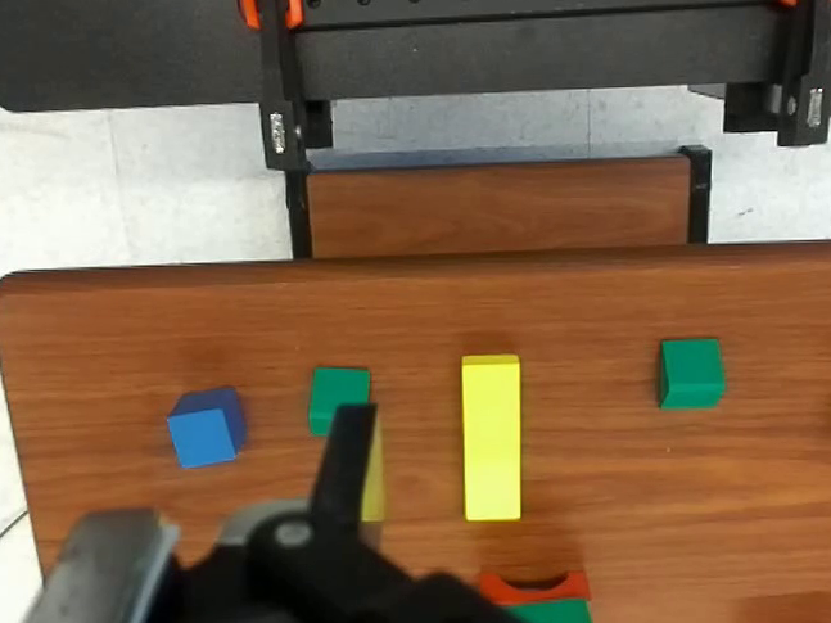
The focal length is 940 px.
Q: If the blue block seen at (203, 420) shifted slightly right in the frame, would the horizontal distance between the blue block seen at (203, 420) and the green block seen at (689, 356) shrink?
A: yes
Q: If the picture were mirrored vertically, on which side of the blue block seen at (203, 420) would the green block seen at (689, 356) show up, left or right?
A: right
